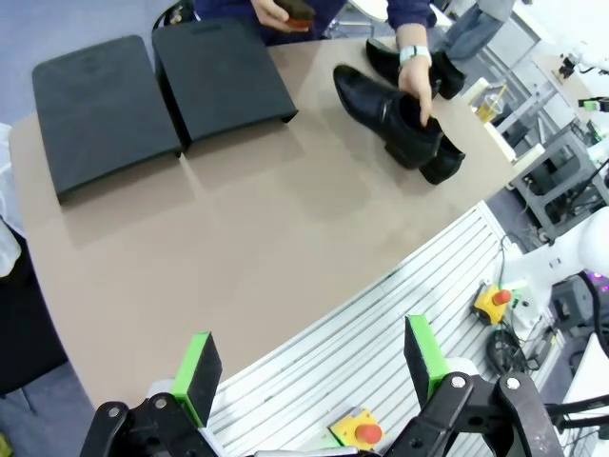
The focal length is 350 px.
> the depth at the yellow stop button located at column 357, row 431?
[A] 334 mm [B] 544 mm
B
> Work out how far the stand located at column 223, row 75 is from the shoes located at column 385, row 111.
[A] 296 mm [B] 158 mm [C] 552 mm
A
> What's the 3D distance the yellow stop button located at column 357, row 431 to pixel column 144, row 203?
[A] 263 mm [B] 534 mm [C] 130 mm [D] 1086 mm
B
